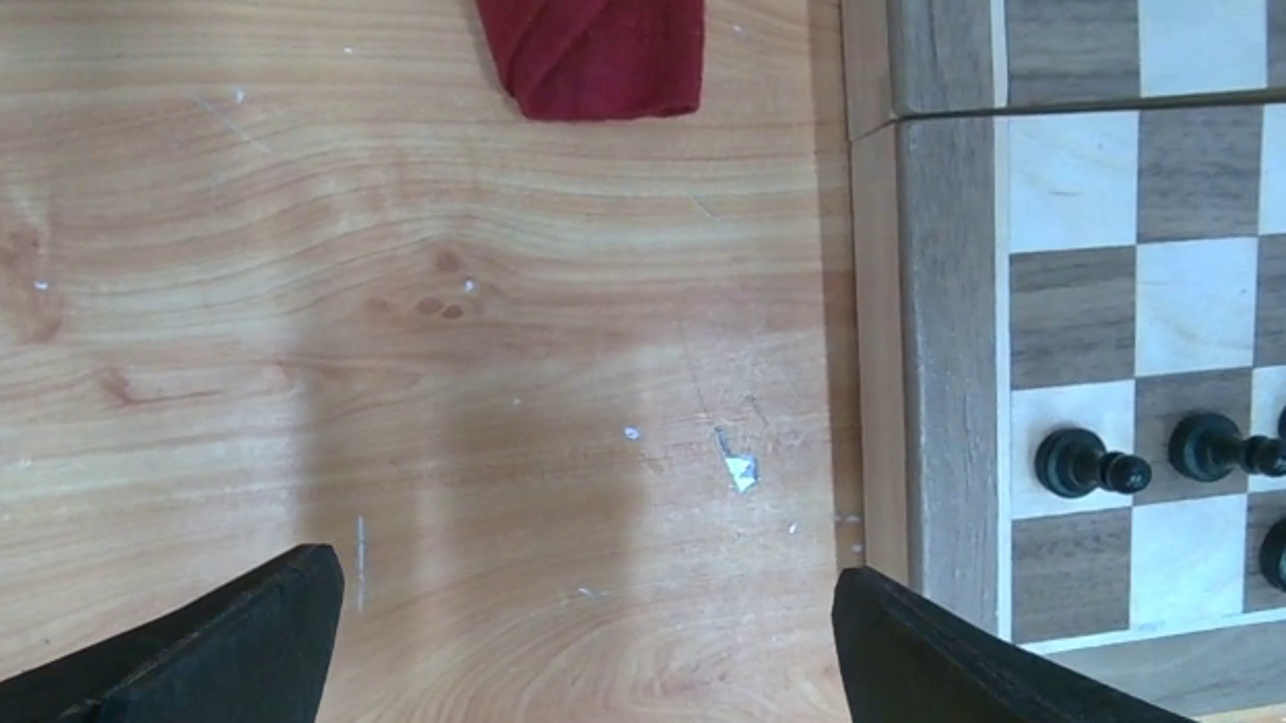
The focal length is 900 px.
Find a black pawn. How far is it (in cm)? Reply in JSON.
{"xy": [1078, 469], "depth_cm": 19.2}
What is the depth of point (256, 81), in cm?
19.2
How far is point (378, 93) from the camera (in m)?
0.196
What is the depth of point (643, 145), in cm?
20.5
